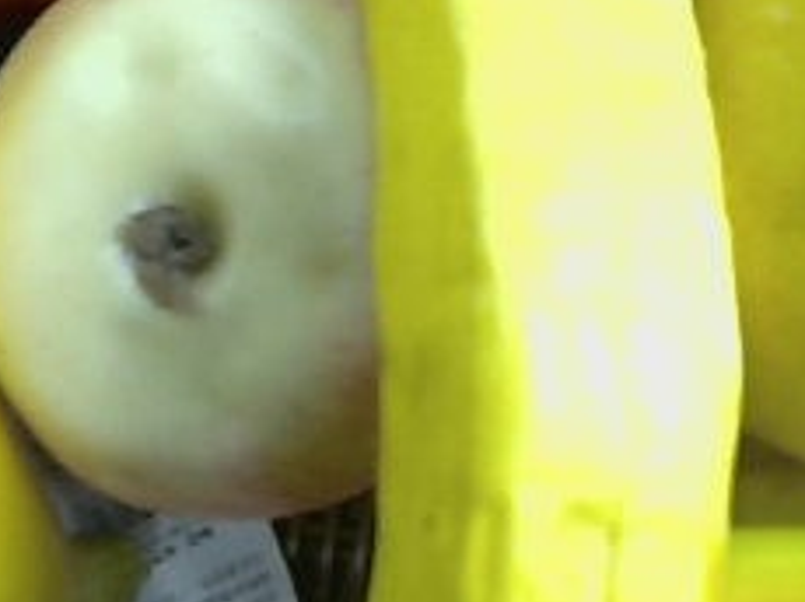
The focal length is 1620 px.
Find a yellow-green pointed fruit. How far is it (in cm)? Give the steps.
Position in the image: (551, 229)
Edge pixels: (377, 248), (729, 268)
Apparent size = √((729 - 377)² + (268 - 248)²) = 353 px
Actual size ≈ 3.7 cm
Depth = focal length × actual size / apparent size = 1620 × 3.7 / 353 = 17.0 cm
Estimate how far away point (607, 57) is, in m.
0.173
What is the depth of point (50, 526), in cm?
21.6
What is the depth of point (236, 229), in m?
0.193
